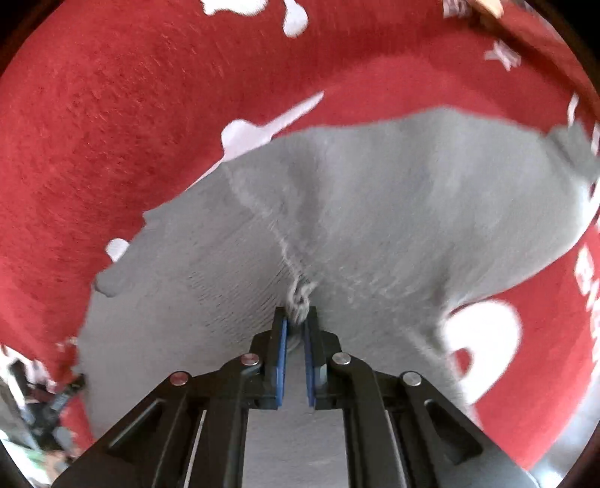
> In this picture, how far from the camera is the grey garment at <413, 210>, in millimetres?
114
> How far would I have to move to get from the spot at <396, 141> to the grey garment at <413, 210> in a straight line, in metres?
0.06
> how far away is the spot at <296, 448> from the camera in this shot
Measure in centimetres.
10
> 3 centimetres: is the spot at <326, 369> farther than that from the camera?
yep
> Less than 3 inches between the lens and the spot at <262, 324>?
nope
